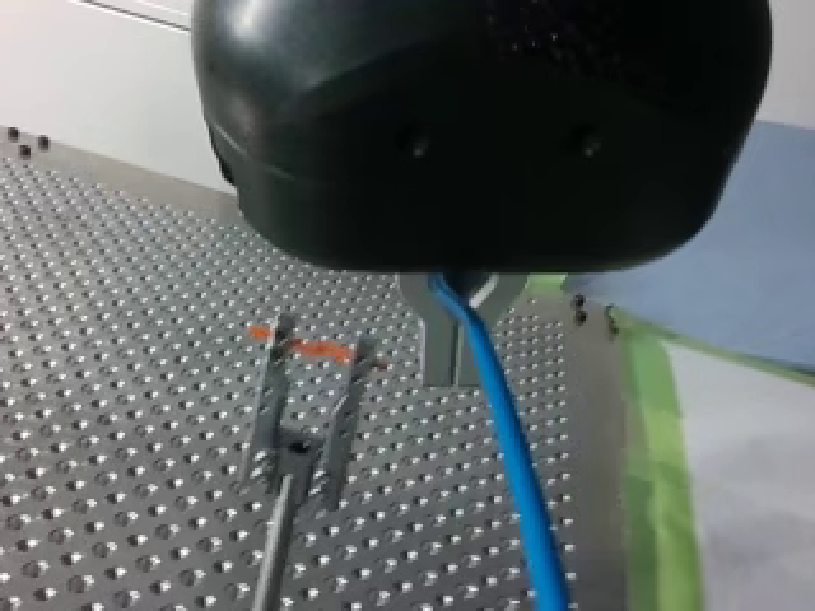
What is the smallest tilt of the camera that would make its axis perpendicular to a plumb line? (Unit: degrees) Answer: 27°
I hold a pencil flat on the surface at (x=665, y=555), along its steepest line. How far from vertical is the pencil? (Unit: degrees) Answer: 90°
